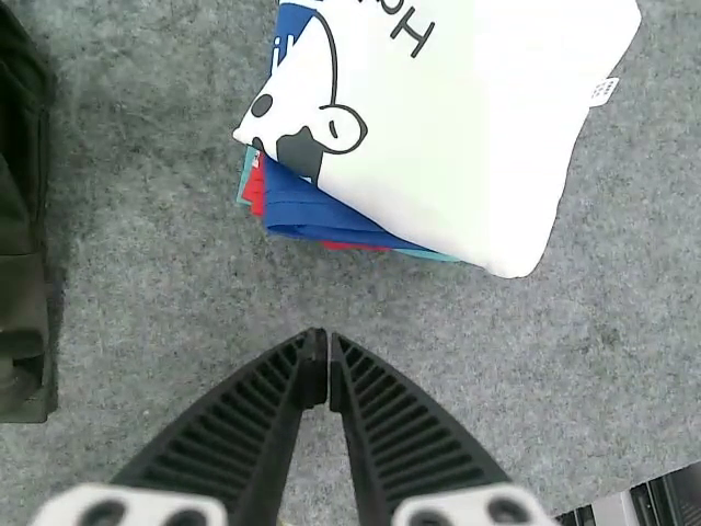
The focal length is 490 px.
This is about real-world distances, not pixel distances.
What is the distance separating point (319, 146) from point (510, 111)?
88 mm

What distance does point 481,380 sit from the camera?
304mm

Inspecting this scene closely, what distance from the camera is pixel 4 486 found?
250mm

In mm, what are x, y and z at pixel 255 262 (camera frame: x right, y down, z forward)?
(-59, -1, 275)

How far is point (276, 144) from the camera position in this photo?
0.699 ft

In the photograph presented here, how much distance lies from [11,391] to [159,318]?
7.3 centimetres

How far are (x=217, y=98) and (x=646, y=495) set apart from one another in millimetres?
1242

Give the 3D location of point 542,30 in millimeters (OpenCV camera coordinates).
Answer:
(85, -110, 233)

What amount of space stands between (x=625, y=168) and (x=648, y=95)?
0.05m

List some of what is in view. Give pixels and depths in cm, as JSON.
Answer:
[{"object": "white shirt", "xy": [460, 121], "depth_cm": 22.3}, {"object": "blue shirt", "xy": [319, 208], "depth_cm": 22.0}]

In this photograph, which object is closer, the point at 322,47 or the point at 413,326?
the point at 322,47

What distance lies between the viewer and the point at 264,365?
117mm

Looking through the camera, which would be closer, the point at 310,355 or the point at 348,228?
the point at 310,355

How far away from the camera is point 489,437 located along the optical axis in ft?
1.00

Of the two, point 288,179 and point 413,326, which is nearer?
point 288,179

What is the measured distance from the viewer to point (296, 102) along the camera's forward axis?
0.22 meters

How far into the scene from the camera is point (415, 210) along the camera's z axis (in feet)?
0.69

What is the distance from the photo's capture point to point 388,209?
21.2 cm
